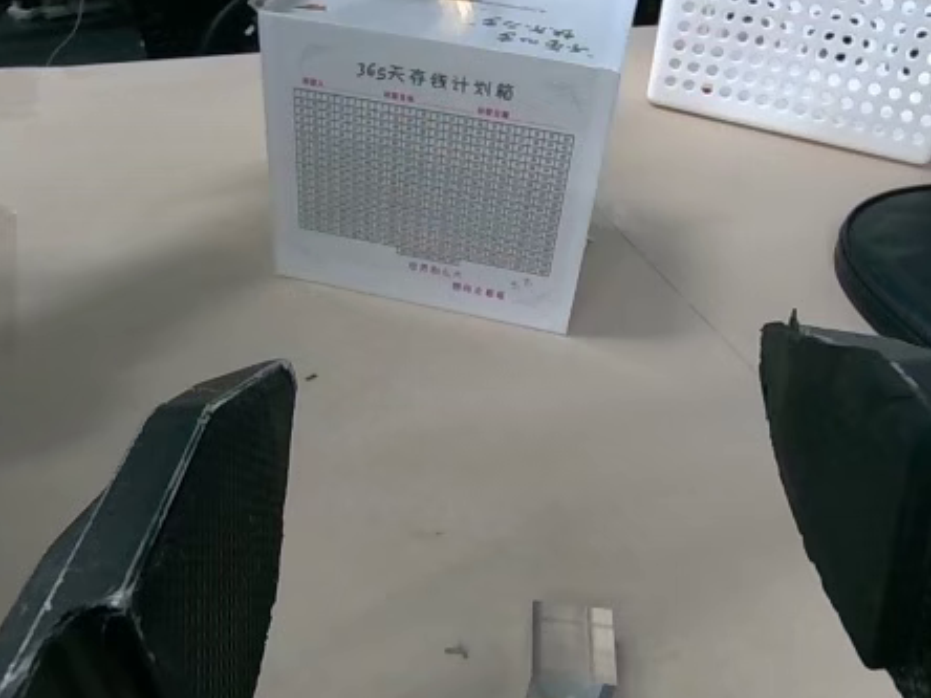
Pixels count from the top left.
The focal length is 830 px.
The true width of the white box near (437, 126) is 16.4 cm.
